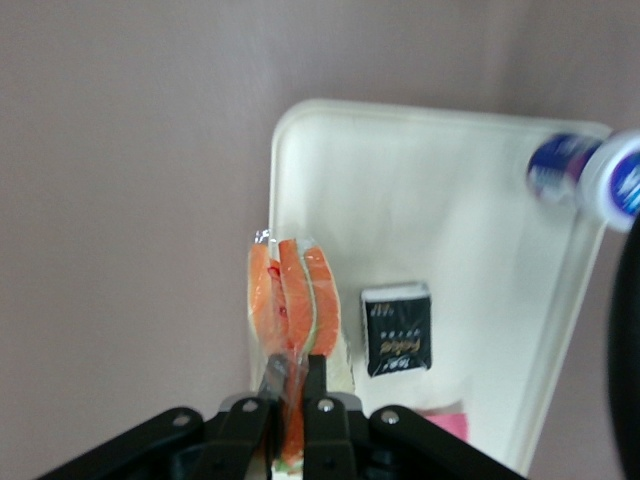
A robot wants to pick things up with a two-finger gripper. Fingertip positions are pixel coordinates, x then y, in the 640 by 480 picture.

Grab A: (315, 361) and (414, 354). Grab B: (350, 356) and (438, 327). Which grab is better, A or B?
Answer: B

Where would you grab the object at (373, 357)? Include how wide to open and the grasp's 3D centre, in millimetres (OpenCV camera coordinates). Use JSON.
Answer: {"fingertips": [[349, 329], [437, 320]], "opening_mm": 74, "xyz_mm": [58, 71, 323]}

